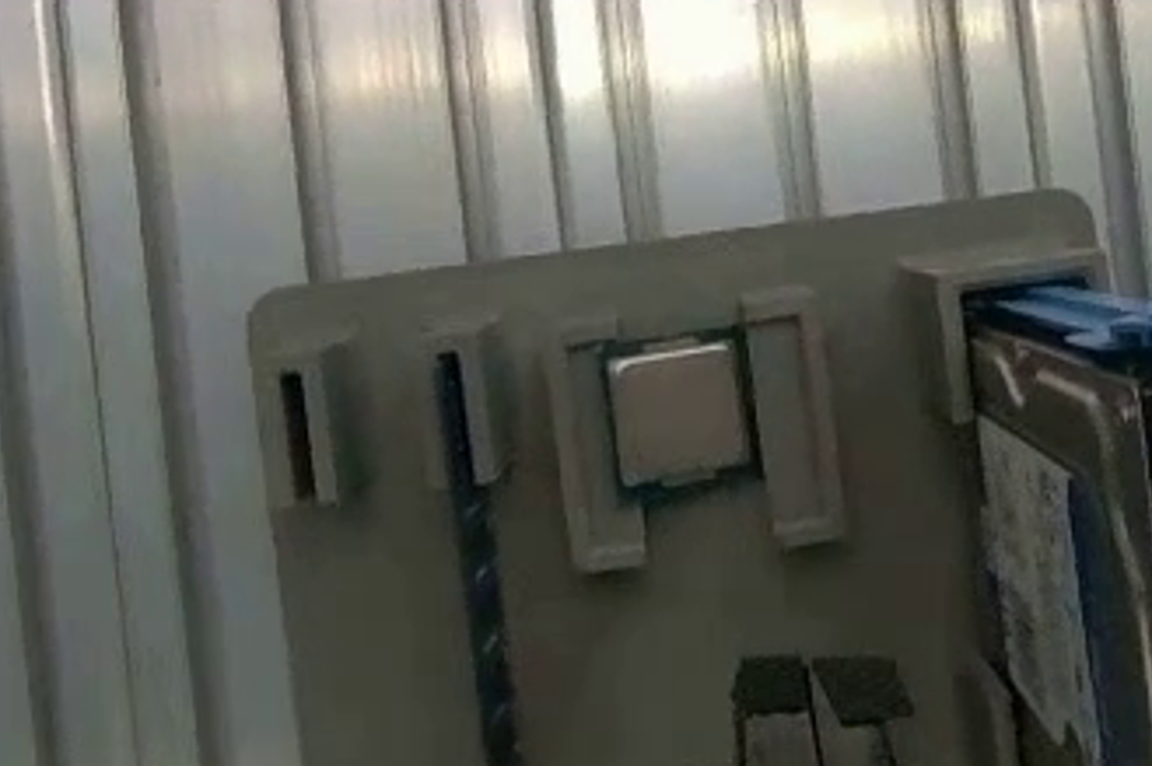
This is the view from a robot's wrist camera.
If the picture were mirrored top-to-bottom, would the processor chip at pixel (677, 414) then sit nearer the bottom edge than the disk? yes
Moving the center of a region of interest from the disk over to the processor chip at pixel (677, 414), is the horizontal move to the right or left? left
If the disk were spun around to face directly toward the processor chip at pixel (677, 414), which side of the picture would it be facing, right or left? left
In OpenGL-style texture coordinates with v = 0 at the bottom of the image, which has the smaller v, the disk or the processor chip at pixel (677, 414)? the disk
